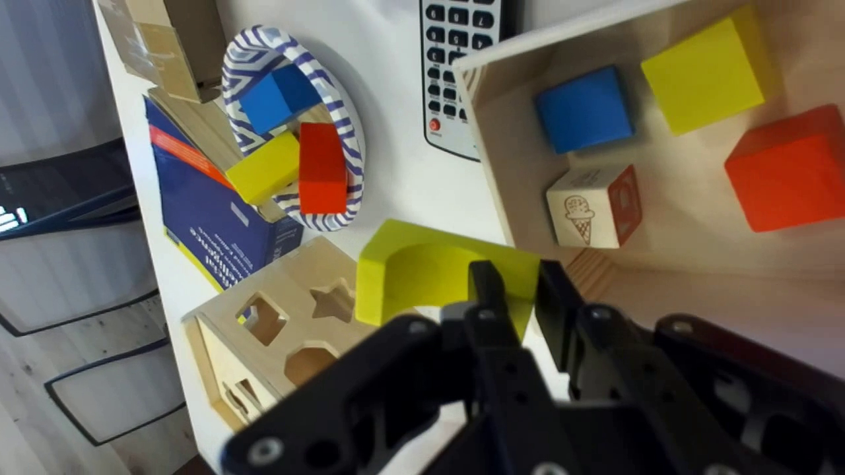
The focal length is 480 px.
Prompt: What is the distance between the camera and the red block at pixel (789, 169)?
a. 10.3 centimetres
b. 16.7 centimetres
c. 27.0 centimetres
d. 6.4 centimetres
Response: b

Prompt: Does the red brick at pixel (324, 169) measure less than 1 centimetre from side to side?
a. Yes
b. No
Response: b

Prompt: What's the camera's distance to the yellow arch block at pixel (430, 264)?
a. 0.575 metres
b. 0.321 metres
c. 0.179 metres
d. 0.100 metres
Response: c

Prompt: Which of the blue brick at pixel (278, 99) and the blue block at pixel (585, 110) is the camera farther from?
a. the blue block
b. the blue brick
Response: b

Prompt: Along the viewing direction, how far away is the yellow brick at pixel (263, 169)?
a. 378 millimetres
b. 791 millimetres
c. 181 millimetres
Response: a

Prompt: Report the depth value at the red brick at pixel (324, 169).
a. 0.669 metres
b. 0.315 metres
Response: b

